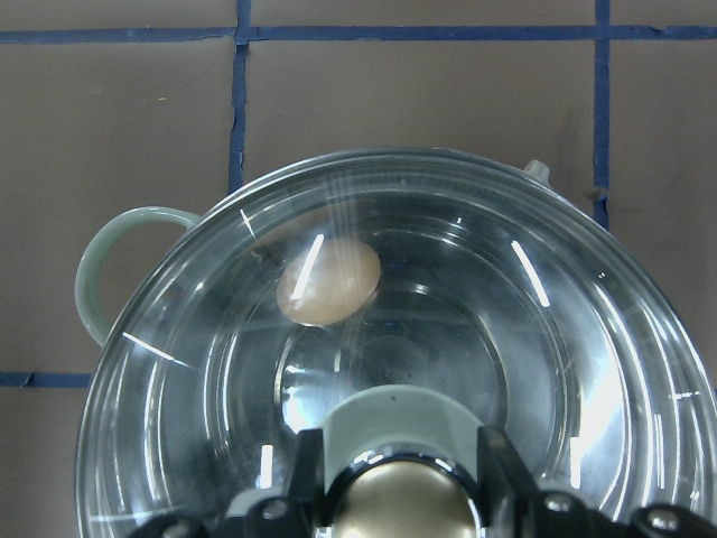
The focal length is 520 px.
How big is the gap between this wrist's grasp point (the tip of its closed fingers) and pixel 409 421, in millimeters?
12

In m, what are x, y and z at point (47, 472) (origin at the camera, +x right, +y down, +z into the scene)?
(-0.213, 0.139, 0.345)

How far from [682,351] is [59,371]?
1.187ft

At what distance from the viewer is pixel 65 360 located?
0.348 metres

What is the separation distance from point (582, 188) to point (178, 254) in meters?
0.254

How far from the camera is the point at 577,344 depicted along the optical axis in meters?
0.239

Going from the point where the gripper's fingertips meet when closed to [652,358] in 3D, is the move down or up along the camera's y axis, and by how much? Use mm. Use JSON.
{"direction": "up", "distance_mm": 23}

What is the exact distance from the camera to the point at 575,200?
13.23 inches

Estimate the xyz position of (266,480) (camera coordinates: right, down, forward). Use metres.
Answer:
(-0.052, 0.114, 0.274)

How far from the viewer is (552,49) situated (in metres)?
0.341

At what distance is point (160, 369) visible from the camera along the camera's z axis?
0.743ft

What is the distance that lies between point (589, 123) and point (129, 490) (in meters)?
0.330

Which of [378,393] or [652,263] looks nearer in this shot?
[378,393]

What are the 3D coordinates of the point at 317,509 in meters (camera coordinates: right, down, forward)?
(-0.012, 0.060, 0.127)

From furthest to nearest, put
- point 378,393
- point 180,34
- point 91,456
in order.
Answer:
point 180,34
point 91,456
point 378,393

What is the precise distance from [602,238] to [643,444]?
0.087 m

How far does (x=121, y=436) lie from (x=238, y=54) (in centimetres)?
25.6

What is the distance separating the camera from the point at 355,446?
155 mm

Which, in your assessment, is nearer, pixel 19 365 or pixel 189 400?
pixel 189 400

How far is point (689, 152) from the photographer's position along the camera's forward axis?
334 millimetres

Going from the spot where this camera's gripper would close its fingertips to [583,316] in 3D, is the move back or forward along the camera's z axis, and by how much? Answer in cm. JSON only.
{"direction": "forward", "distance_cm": 6.8}

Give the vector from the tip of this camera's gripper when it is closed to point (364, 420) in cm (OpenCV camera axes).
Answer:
(-1.1, -1.1, 0.4)

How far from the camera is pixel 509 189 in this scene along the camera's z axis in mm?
212

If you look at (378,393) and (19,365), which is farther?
(19,365)

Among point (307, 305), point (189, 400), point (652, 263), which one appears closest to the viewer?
point (189, 400)

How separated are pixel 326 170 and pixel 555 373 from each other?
0.508 ft

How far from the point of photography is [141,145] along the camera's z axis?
352mm
